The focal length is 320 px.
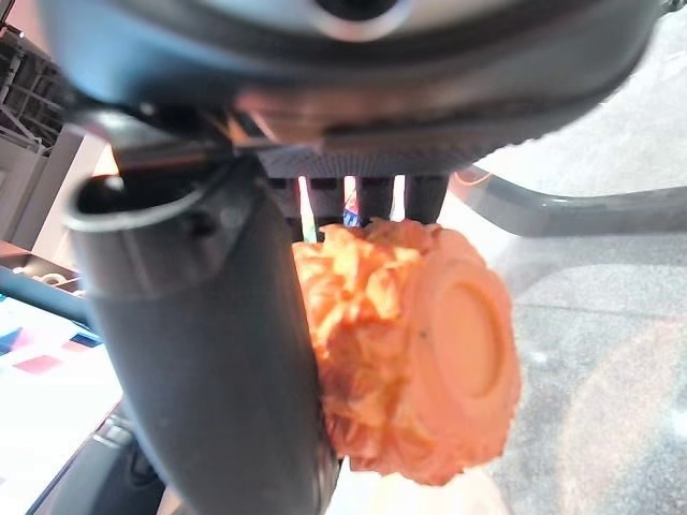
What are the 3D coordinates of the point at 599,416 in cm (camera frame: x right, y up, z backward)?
(34.5, -20.2, -43.2)

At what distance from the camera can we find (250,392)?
0.062 metres

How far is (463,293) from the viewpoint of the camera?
0.289 feet

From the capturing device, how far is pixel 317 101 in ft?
0.165

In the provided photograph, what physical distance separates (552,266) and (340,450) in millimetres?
625

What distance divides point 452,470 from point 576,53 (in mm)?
90

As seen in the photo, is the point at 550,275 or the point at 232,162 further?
the point at 550,275

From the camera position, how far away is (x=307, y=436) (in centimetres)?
7.3

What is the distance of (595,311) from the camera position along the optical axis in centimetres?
48.4

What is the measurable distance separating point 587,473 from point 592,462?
0.015 metres

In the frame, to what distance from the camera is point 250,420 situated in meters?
0.063

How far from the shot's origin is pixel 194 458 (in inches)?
2.53

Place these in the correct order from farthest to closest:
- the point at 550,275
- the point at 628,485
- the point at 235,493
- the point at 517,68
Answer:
1. the point at 550,275
2. the point at 628,485
3. the point at 235,493
4. the point at 517,68

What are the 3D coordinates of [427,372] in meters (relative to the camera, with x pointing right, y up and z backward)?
(0.021, -0.026, -0.079)

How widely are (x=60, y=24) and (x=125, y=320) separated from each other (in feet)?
0.151

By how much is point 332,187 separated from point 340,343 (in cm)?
7.7

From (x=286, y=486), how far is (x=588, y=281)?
594 mm

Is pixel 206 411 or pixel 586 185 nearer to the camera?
pixel 206 411

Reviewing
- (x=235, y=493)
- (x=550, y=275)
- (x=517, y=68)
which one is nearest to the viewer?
(x=517, y=68)

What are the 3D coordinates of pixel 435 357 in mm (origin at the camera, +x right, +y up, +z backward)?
(23, -23, -81)

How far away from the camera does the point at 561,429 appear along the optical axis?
0.465m

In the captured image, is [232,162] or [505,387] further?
[505,387]

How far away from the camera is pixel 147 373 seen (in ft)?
0.190
